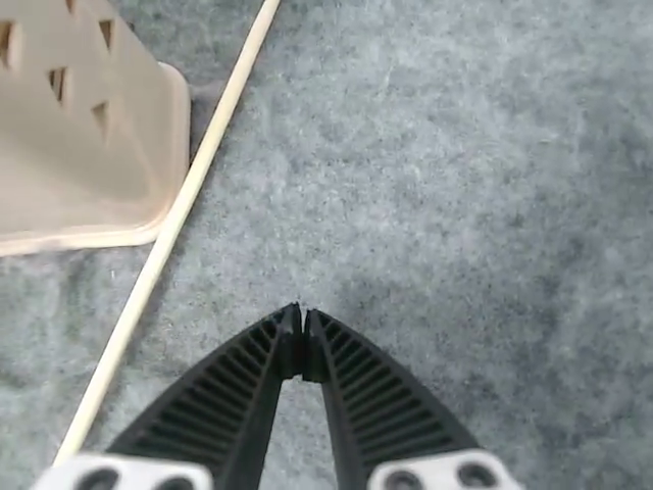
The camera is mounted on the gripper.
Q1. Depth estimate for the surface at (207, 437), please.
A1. about 8.5 cm

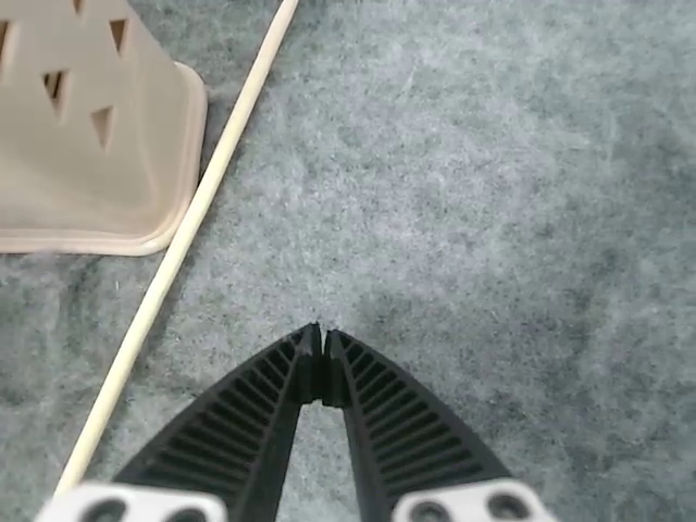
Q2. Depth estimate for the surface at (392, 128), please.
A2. about 16.3 cm

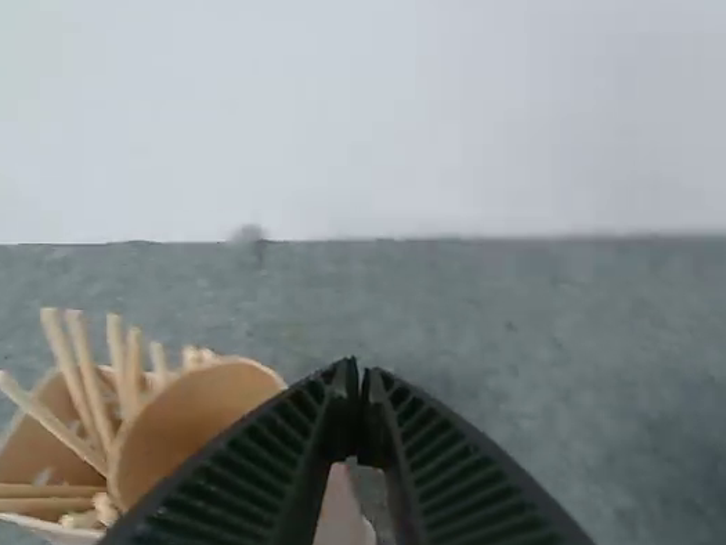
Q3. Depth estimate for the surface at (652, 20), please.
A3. about 41.0 cm

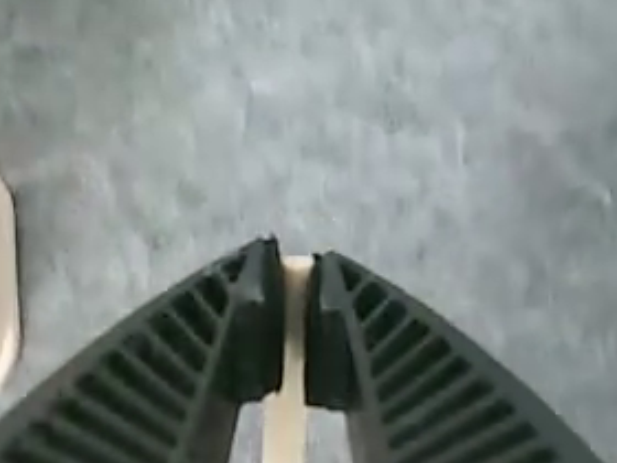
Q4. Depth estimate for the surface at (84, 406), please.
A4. about 10.2 cm

